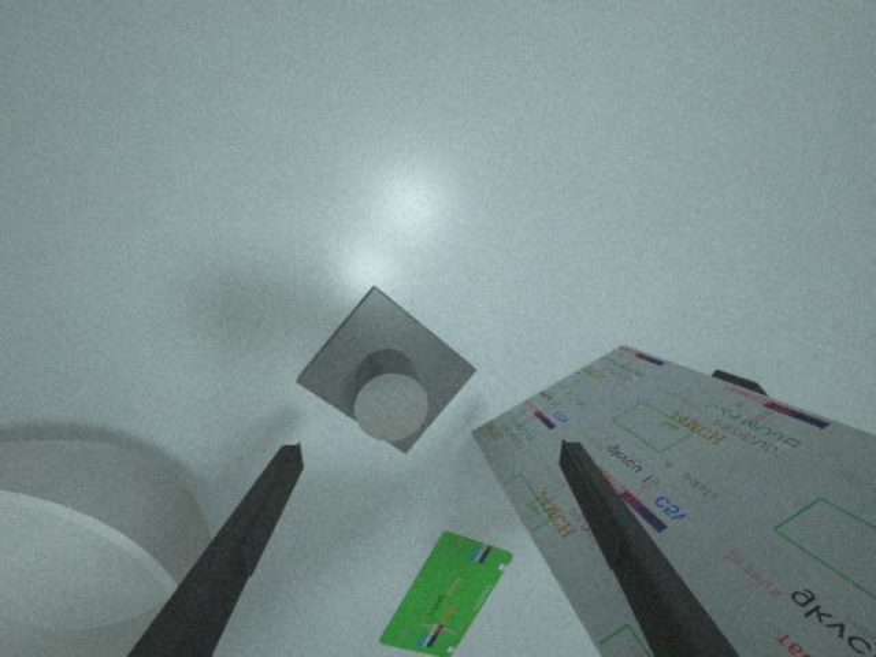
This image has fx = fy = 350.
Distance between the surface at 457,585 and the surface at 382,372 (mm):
172
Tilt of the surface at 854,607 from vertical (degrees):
0
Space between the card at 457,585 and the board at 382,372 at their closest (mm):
67
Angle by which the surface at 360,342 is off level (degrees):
0
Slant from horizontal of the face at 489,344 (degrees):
0
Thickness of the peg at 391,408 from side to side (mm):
29
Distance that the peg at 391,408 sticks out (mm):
35
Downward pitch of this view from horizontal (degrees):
73
